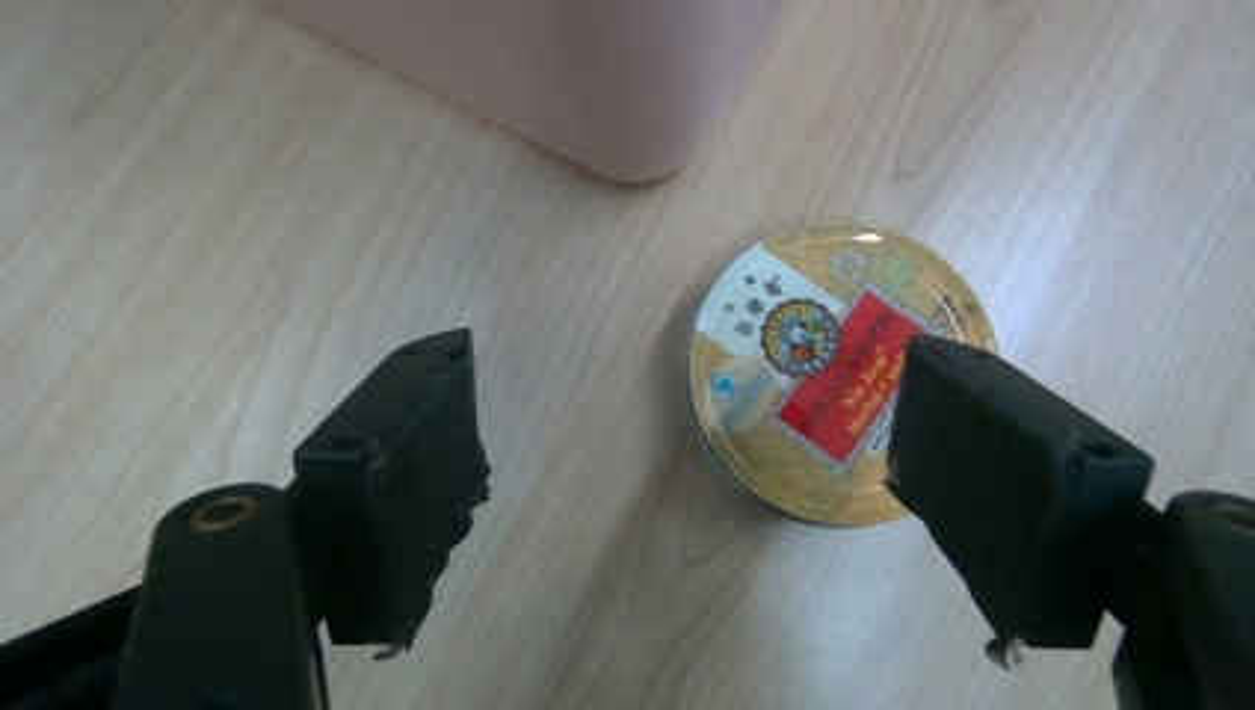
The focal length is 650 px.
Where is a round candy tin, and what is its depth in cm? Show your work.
Location: (818, 306)
Opposite edges: (757, 495), (897, 234)
Apparent size = sqrt((897 - 757)^2 + (495 - 234)^2) = 296 px
True size ≈ 6.8 cm
Distance = focal length * true size / apparent size = 650 * 6.8 / 296 = 14.9 cm
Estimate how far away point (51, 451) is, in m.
0.180
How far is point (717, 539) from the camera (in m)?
0.162
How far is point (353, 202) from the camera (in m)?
0.185
